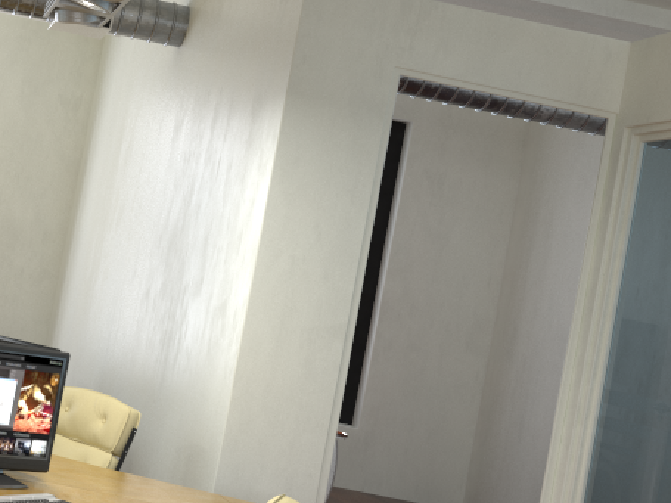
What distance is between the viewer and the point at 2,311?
1328cm

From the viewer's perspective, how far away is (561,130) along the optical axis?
47.6 ft

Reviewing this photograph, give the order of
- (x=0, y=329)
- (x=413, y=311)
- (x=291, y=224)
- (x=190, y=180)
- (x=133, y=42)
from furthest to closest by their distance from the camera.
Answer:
1. (x=413, y=311)
2. (x=0, y=329)
3. (x=133, y=42)
4. (x=190, y=180)
5. (x=291, y=224)

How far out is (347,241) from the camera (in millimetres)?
7148

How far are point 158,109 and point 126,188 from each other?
943 mm

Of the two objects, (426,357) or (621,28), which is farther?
(426,357)

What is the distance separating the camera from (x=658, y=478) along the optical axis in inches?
271

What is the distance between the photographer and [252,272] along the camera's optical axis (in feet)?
22.9

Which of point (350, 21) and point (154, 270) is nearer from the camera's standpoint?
point (350, 21)

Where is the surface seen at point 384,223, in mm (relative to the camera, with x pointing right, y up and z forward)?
(490, 307, 14856)

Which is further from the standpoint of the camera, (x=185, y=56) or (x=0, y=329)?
(x=0, y=329)

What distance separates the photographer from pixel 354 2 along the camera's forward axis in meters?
7.16

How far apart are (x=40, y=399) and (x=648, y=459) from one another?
3.10 metres

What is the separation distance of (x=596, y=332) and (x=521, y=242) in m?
7.40

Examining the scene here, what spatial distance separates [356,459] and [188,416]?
7105 mm

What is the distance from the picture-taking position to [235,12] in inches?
332

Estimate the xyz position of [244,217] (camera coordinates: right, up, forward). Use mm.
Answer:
(-488, 183, 7334)

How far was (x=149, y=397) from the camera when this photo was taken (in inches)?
339

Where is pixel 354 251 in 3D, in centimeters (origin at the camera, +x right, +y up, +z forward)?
(9, 0, 716)

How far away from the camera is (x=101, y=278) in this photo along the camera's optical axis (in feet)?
36.5

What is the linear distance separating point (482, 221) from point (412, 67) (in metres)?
7.86

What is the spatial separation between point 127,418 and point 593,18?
5.52 metres

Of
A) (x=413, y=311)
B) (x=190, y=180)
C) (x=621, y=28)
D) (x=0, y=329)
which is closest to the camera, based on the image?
(x=190, y=180)
